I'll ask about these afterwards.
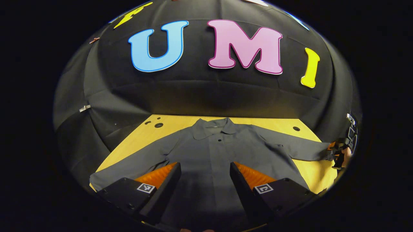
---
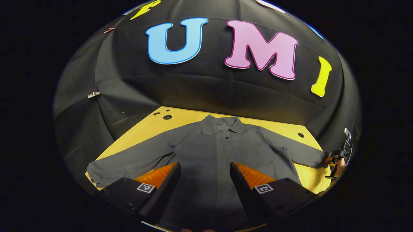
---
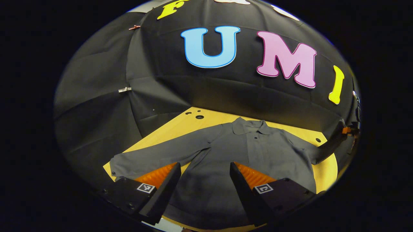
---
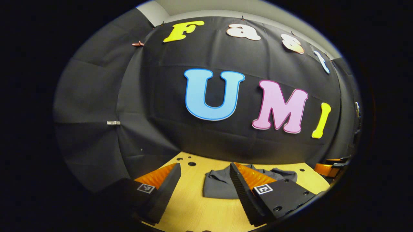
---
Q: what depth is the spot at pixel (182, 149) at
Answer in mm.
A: Looks like 693 mm.
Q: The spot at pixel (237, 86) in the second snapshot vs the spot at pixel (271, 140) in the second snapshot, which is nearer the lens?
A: The spot at pixel (271, 140) in the second snapshot is closest.
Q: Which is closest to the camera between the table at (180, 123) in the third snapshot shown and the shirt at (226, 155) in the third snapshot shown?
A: The shirt is closest.
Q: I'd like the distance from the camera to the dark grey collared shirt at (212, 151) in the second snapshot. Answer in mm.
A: It's 362 mm away.
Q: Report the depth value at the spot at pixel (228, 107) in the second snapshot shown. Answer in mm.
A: Looks like 566 mm.
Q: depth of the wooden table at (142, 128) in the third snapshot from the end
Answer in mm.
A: The wooden table at (142, 128) in the third snapshot from the end sits about 461 mm away.
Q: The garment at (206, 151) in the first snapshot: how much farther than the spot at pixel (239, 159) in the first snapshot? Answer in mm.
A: Just about 55 mm.
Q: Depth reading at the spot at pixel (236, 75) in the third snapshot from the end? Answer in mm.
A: 416 mm from the camera.
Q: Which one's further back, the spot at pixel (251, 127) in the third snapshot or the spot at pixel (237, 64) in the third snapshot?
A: The spot at pixel (251, 127) in the third snapshot is more distant.
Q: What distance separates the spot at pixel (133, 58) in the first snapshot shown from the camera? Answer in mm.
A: I'd say 347 mm.
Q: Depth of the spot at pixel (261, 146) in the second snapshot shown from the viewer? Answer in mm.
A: It's 360 mm away.
